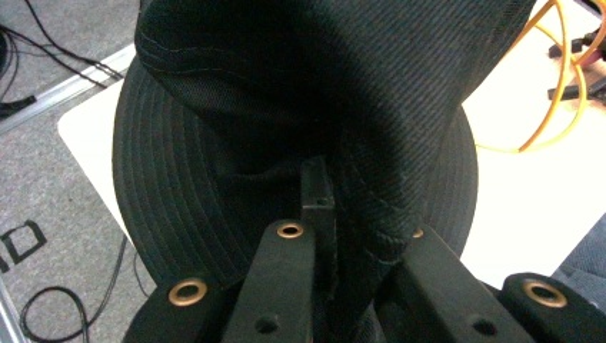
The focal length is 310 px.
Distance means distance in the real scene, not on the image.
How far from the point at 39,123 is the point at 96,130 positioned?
99.2cm

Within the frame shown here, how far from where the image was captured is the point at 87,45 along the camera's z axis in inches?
47.73

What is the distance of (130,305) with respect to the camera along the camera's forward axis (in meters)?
0.974

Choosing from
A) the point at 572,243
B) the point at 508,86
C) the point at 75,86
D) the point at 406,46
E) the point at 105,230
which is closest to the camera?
the point at 406,46

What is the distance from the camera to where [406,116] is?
0.182 feet

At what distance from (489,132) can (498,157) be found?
41 millimetres

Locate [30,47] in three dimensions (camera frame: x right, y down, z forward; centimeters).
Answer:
(-107.5, -48.9, 121.7)

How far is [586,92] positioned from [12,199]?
61.92 inches

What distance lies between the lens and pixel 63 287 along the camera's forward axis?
3.233 feet

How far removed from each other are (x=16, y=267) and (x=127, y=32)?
927mm

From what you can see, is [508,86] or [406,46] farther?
[508,86]

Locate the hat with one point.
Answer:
(286, 129)

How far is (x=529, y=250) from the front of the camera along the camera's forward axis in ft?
1.310

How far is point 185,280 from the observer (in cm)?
6.4

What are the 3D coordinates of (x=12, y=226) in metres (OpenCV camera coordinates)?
(-0.984, 0.185, 1.042)

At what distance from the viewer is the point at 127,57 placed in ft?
3.904

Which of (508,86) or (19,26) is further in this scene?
(19,26)

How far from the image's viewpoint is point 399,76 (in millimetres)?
54
